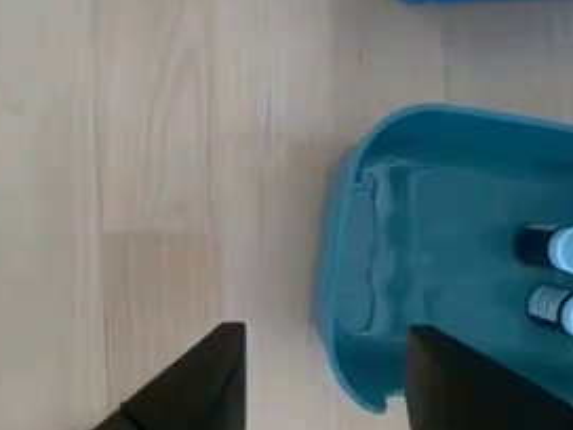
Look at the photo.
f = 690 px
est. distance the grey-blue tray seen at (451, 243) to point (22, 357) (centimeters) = 17.9
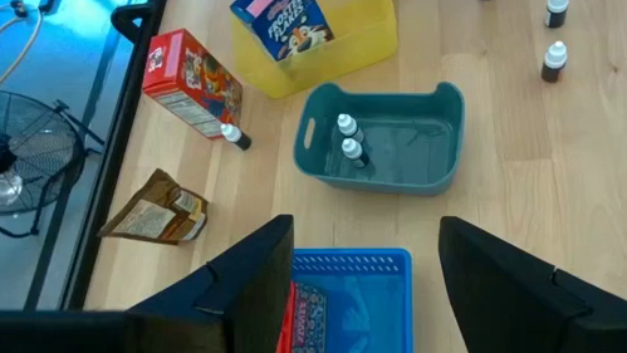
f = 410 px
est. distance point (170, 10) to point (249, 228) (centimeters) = 40.9
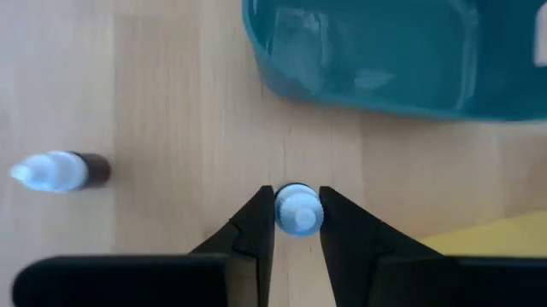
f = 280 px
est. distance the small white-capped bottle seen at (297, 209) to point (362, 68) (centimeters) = 11.6
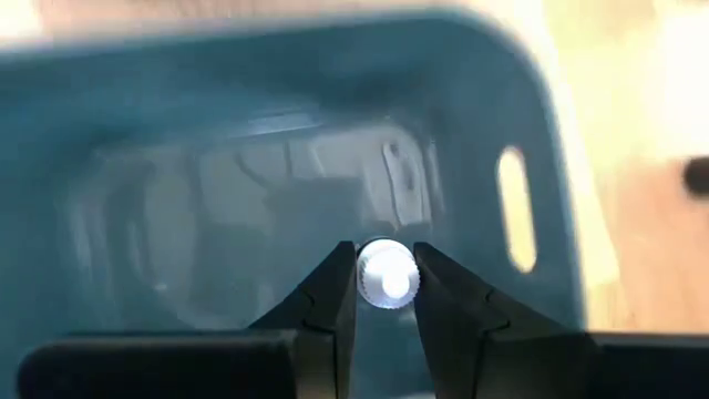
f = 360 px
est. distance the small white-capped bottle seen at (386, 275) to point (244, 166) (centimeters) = 7.3
